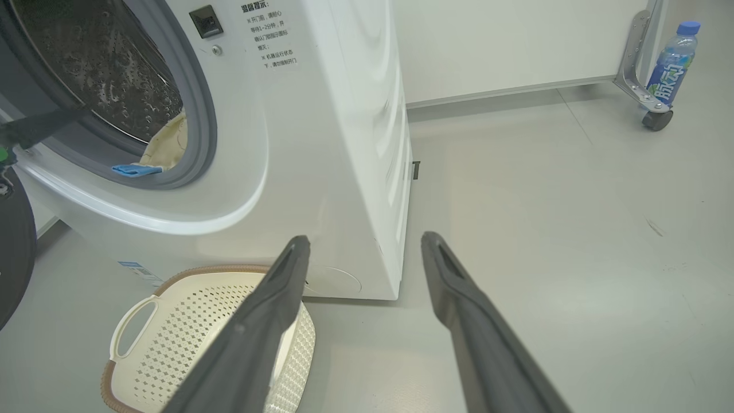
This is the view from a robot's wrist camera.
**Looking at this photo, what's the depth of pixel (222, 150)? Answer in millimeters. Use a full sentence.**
Pixel (222, 150) is at a depth of 331 mm.

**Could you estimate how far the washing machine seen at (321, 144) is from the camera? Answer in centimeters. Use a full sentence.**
Along the camera's viewing axis, the washing machine seen at (321, 144) is 27 cm out.

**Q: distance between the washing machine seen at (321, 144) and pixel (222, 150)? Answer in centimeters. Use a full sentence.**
The Euclidean distance from the washing machine seen at (321, 144) to pixel (222, 150) measures 14 cm.

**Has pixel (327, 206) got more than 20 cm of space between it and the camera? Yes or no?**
Yes.

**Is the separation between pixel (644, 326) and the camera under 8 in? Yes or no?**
No.

